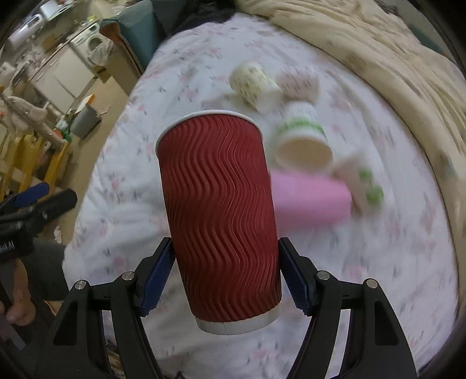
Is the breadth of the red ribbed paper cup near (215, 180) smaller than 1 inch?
no
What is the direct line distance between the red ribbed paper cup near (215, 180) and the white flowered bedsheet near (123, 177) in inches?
Somewhere around 9.3 inches.
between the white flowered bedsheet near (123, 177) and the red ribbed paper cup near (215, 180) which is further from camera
I'd go with the white flowered bedsheet.
